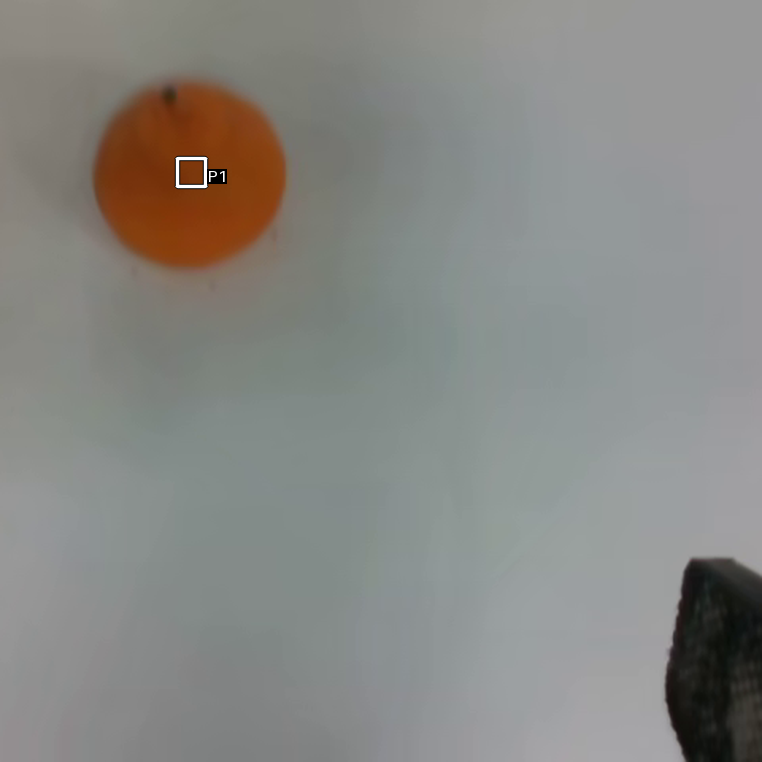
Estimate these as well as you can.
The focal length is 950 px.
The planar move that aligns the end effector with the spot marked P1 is 0.04 meters left and 0.01 meters up.
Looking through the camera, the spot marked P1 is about 0.39 meters away.
